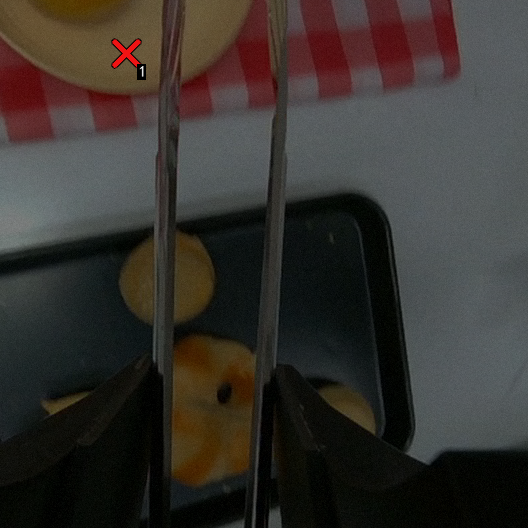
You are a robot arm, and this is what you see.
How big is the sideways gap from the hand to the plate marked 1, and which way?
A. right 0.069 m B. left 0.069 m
B. left 0.069 m
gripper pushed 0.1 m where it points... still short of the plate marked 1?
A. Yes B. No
A. Yes
